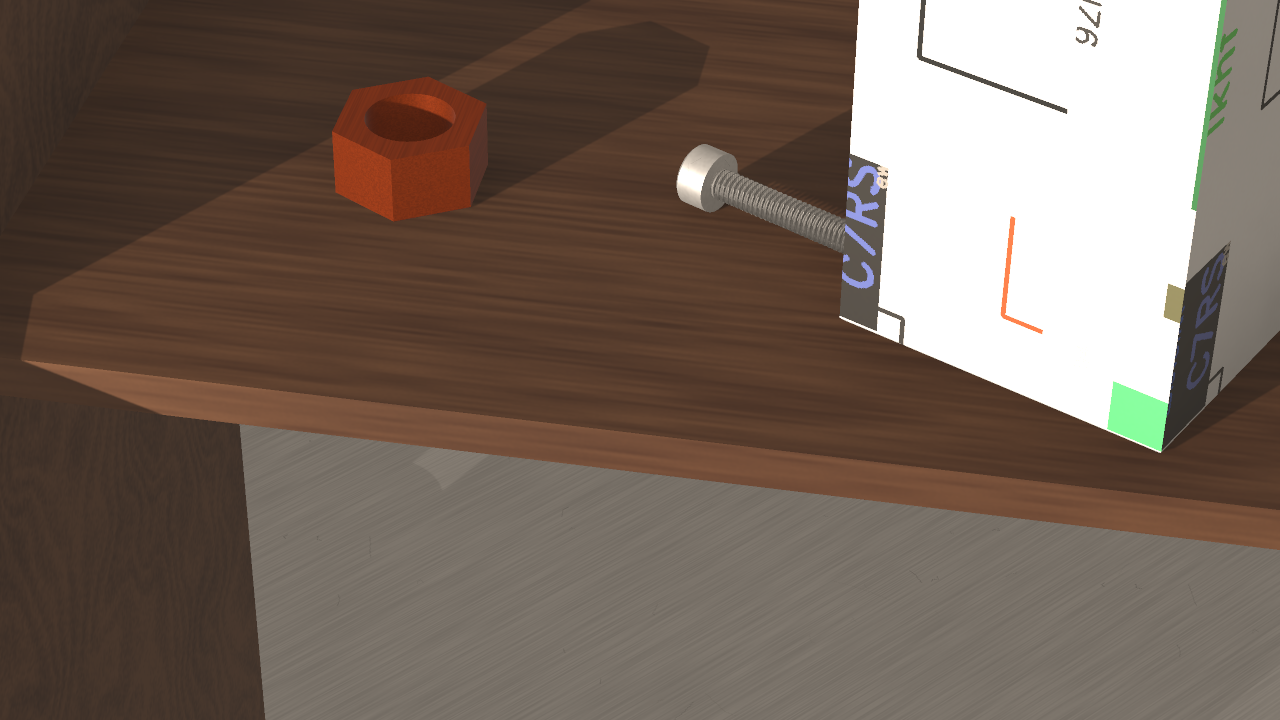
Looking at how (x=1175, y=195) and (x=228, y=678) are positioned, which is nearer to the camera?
(x=1175, y=195)

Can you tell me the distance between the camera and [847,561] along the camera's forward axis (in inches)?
35.13

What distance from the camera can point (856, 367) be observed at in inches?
20.12

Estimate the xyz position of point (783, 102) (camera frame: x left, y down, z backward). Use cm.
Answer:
(-2.8, -5.0, -58.1)

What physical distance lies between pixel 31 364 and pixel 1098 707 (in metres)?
0.417

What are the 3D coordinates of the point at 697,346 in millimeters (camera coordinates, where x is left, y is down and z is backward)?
(-10, -2, -515)

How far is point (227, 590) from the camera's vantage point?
72.2 cm

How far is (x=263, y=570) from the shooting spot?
88.6 cm

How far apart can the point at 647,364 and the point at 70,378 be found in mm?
99

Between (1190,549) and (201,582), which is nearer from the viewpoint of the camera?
(201,582)

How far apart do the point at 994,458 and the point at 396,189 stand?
0.405 ft

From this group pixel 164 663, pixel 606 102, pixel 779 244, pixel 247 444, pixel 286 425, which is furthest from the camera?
pixel 247 444

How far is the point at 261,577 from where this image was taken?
88.4 cm

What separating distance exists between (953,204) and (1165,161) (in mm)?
43

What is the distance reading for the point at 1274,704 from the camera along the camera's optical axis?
84.4cm

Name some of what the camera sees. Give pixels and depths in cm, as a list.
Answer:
- nut (410, 148): 54.0 cm

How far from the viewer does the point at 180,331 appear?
51.7 centimetres

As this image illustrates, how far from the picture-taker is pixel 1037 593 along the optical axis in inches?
34.70
